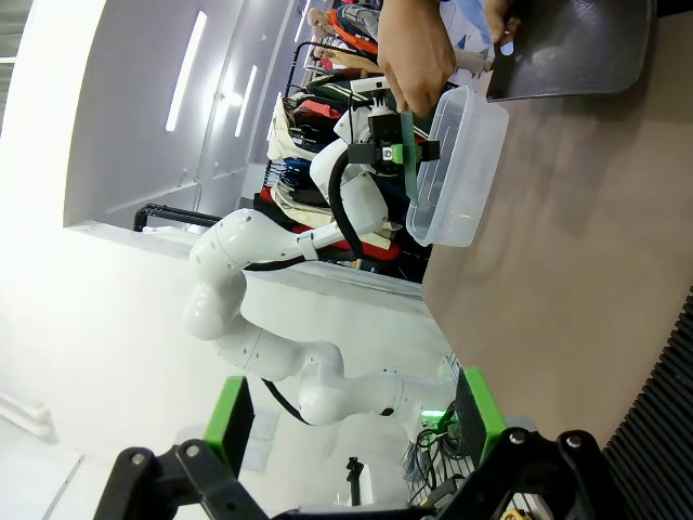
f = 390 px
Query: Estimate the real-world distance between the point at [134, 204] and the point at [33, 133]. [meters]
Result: 1.146 m
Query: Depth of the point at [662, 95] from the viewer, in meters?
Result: 0.292 m
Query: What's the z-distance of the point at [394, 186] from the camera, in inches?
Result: 75.2 in
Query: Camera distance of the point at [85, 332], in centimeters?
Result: 203.2 cm
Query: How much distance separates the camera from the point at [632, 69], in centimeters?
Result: 27.1 cm
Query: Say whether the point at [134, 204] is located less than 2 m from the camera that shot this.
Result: No
